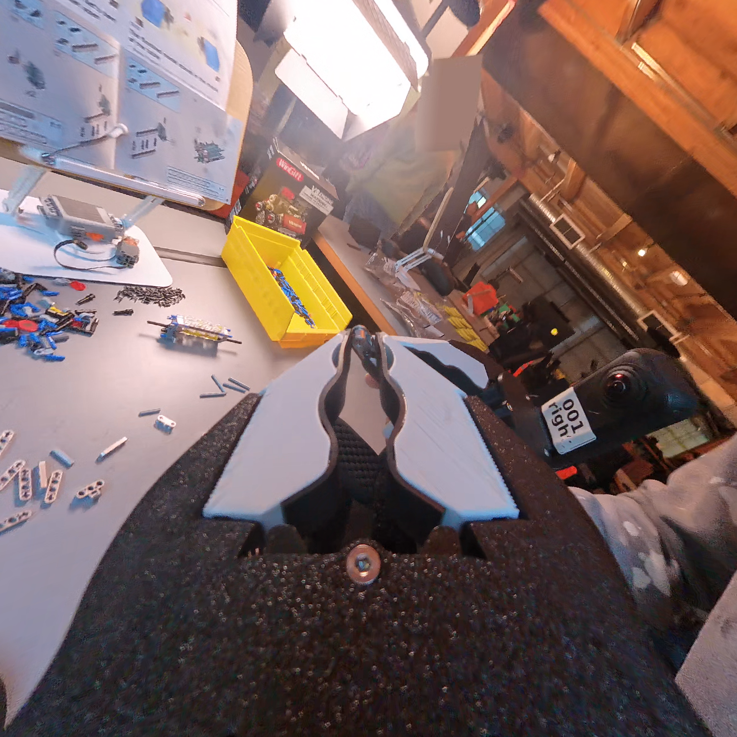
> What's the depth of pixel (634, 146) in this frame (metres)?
3.051 metres.
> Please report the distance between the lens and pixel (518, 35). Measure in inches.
Estimated at 130.1 inches.
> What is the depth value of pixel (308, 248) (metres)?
Somewhere near 1.034 metres.
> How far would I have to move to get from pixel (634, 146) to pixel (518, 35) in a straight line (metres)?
It's about 1.726 metres.
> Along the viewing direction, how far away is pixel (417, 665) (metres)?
About 0.042 metres.
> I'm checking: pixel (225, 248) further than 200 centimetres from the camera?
No.
